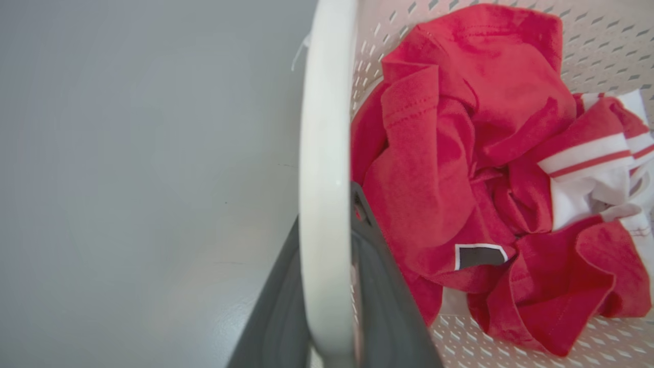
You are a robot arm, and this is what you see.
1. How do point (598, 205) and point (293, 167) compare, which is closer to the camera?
point (598, 205)
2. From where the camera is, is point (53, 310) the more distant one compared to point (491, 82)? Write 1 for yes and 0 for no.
1
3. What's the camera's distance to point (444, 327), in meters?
0.164
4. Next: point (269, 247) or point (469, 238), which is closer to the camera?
point (469, 238)
